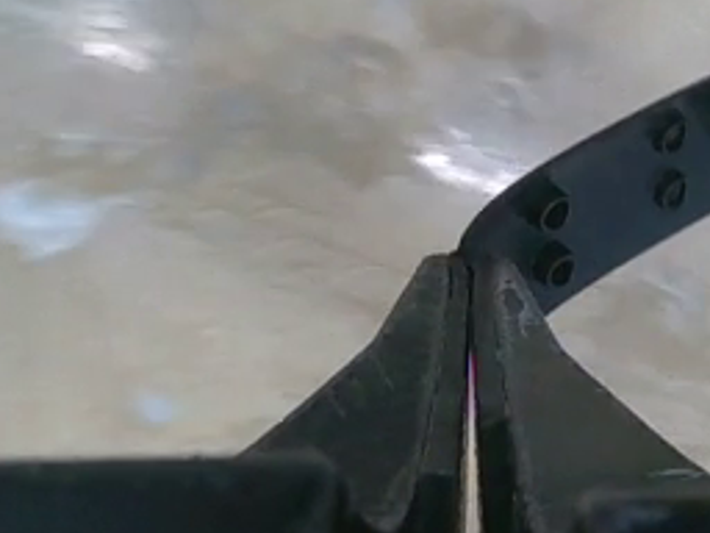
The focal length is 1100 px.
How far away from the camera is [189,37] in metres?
0.20

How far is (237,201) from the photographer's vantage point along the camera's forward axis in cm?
21.6

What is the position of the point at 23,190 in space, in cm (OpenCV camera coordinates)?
(-6.1, -1.5, 21.1)

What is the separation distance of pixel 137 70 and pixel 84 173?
0.02 metres

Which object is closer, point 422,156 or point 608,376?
point 422,156

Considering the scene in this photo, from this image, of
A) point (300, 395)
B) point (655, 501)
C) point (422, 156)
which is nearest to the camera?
point (655, 501)

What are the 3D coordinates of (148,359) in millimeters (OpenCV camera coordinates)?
(-41, 18, 229)

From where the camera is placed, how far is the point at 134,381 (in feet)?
0.76

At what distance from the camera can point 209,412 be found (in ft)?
0.77

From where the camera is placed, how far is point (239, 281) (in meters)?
0.22

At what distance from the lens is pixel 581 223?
15.0 cm

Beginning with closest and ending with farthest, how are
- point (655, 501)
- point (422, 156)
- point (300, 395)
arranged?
1. point (655, 501)
2. point (422, 156)
3. point (300, 395)

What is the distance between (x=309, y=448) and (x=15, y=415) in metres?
0.16

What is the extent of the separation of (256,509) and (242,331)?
194mm

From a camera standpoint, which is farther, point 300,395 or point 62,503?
point 300,395

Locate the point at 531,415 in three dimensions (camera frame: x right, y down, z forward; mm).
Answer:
(15, 12, 90)

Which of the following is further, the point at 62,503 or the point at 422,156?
the point at 422,156

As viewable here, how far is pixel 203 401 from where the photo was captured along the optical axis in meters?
0.23

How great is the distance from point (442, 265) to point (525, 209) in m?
0.01

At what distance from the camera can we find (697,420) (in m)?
0.25

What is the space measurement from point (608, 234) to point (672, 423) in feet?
0.36

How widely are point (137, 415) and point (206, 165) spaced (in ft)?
0.18

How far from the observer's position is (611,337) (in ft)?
0.78
